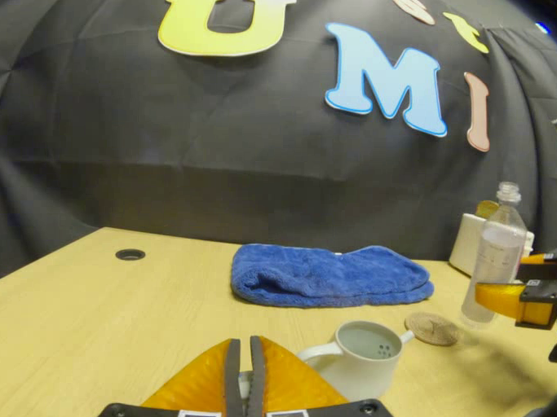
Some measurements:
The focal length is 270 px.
The distance between the lens and the round cork coaster located at (432, 329) is 295 mm.
In camera coordinates, point (380, 229) has a depth of 639 mm.
Between point (226, 197) and point (421, 280), the one closer to the camera is point (421, 280).
As far as I can tell, point (64, 160) is 456 mm from the camera.
